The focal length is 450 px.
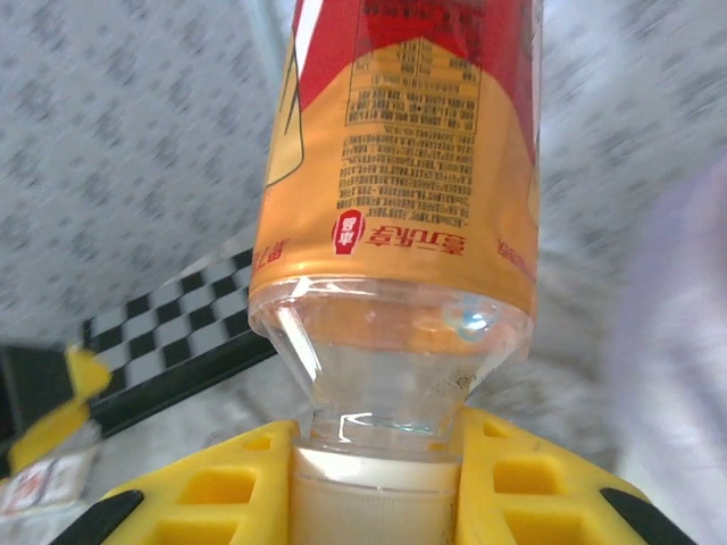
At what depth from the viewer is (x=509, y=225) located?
77 millimetres

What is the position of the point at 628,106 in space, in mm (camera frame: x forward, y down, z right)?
(435, -166, 261)

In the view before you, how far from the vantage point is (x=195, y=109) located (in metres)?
0.693

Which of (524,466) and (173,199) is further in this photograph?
(173,199)

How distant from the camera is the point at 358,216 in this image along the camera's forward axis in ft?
0.235

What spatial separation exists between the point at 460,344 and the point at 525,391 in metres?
0.431

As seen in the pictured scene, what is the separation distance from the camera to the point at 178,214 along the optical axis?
738 mm

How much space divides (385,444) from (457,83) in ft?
0.204

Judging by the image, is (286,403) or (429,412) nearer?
(429,412)

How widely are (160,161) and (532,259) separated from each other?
714 mm

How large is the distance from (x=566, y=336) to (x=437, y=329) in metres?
0.485

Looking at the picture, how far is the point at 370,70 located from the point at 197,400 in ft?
1.735

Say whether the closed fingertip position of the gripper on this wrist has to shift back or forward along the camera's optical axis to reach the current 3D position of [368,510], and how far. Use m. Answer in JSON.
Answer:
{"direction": "back", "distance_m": 0.026}

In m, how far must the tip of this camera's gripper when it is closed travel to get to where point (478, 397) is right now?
0.403

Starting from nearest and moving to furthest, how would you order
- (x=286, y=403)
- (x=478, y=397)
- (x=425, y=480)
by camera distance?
1. (x=425, y=480)
2. (x=478, y=397)
3. (x=286, y=403)

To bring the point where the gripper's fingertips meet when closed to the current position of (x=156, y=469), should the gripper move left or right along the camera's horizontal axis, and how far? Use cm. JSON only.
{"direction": "left", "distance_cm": 22.5}

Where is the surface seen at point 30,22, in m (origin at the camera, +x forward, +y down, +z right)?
(0.514, -0.293, -0.391)

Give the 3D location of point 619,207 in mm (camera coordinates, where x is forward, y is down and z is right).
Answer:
(505, -76, 292)

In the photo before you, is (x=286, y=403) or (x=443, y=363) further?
(x=286, y=403)

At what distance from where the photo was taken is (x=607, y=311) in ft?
1.692

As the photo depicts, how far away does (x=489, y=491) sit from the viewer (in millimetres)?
62

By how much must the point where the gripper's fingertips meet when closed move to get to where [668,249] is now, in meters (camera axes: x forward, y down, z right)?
(0.093, -0.046, 0.128)

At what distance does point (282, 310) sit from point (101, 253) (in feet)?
2.322

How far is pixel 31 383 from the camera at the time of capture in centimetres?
27.2

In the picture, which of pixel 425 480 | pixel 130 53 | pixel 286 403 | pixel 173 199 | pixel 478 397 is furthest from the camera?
pixel 173 199

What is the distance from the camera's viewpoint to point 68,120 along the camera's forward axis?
1.892ft

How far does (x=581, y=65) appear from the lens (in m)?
0.444
